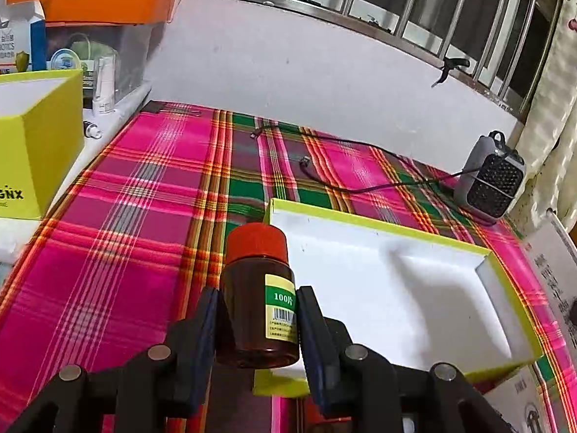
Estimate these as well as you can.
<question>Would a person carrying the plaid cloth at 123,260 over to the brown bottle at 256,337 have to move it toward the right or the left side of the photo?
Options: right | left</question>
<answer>right</answer>
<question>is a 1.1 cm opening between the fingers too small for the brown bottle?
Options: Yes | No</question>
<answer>Yes</answer>
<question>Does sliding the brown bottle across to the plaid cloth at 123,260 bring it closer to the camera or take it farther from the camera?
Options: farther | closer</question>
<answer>farther</answer>
